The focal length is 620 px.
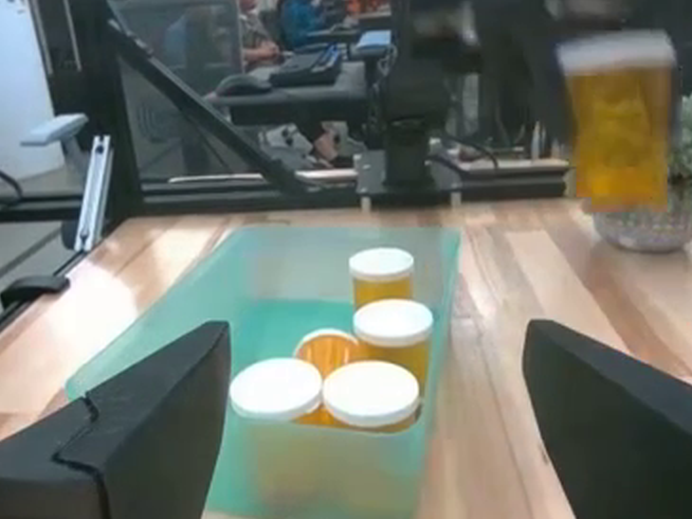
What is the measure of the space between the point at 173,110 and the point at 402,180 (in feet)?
0.991

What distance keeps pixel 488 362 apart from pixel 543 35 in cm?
22.9

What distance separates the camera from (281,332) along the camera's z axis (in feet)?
1.591

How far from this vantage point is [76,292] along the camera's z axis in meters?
0.577

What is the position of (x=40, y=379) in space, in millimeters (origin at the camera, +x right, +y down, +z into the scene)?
(-224, 88, 441)

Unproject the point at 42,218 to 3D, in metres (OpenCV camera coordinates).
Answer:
(-0.403, -0.054, 0.792)

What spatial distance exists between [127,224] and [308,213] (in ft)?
0.744

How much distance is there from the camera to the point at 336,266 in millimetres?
514

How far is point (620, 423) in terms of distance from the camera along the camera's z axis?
0.079 metres

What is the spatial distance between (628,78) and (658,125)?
0.024m

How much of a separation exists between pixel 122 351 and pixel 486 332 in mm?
262

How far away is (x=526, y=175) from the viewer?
2.543 feet

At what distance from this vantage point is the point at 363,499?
0.951 ft

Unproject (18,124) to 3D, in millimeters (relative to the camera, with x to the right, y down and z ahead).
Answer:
(-1848, -762, 3326)

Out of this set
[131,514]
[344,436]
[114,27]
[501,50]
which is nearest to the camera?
[131,514]

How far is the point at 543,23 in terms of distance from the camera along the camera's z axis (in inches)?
11.17

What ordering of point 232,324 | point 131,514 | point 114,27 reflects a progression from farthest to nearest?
point 114,27 > point 232,324 > point 131,514

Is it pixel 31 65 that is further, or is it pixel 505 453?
pixel 31 65

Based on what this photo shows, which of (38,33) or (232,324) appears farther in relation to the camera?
(38,33)

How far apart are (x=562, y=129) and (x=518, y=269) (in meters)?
0.300

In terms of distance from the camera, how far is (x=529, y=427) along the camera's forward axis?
0.366m

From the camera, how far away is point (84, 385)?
1.059 ft
